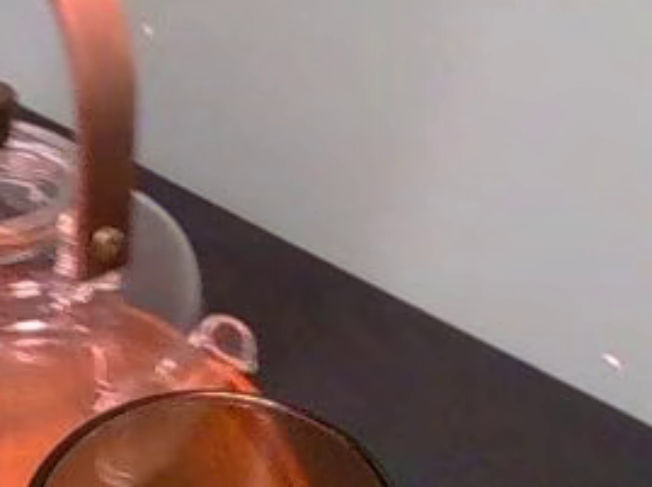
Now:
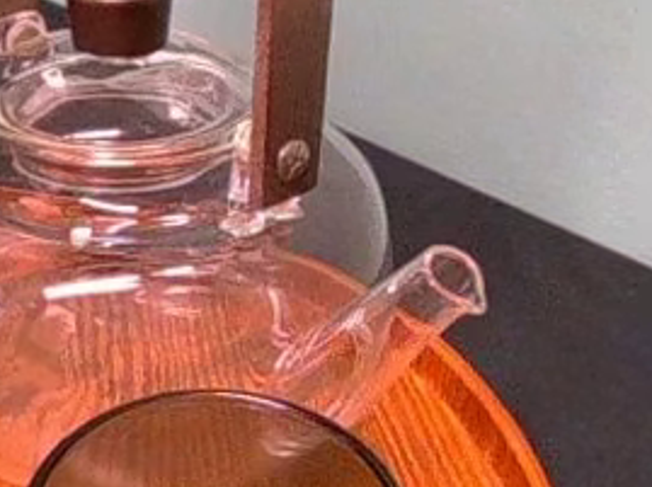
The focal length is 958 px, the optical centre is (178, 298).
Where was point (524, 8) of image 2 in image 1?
[339, 95]
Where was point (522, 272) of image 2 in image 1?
[331, 322]
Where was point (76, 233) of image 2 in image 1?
out of view
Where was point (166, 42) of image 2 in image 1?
[12, 138]
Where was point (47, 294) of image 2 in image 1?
out of view
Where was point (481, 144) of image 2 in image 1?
[307, 209]
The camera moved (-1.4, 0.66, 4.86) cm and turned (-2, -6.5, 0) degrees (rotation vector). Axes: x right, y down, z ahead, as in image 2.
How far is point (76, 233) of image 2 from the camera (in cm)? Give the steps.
In image 1: out of view, so can't triangulate
Depth ≈ 22.2 cm
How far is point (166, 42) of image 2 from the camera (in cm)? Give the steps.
In image 1: (12, 138)
Lens distortion: small
With the camera's turn undone = (12, 138) rotated by (2, 6.5, 0) degrees = (122, 106)
Shift in y = 106 - 42 = 64 px
Pixels from centre = 106 - 298 = -192 px
Depth = (focal length · move down - pixels from centre · move ahead) / shift = (958 · 0.66 - (-192) · 4.86) / 64 = (632.28 - (-933.12)) / 64 = 1565.4 / 64 = 24.5 cm
